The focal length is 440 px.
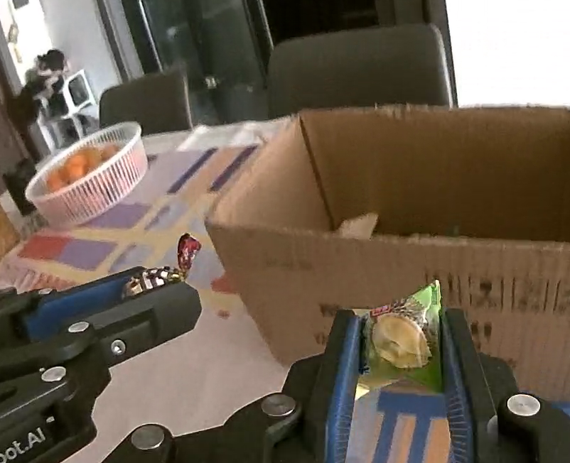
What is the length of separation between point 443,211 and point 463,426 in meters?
0.29

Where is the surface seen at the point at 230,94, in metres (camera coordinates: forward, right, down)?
(1.943, -0.269, -0.618)

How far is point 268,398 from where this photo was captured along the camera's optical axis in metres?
0.08

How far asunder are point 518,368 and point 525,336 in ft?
0.12

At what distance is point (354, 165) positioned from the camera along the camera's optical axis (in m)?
0.36

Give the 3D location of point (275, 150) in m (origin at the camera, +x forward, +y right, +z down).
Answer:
(0.329, -0.008, -0.061)

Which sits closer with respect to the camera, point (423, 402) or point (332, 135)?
point (423, 402)

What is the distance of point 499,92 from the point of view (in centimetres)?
124.8

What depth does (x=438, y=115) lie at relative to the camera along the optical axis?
294 mm

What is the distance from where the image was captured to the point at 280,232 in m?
0.23

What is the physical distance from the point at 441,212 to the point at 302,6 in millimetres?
3470

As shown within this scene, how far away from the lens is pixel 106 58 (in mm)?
1967

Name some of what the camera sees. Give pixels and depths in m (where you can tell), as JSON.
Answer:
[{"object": "green snack packet", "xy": [404, 341], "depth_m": 0.105}, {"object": "cardboard box", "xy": [428, 283]}]

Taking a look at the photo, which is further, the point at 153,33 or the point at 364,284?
the point at 153,33

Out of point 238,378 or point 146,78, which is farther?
point 146,78

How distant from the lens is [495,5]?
1.08m

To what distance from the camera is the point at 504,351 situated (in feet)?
0.71

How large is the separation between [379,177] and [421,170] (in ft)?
0.12
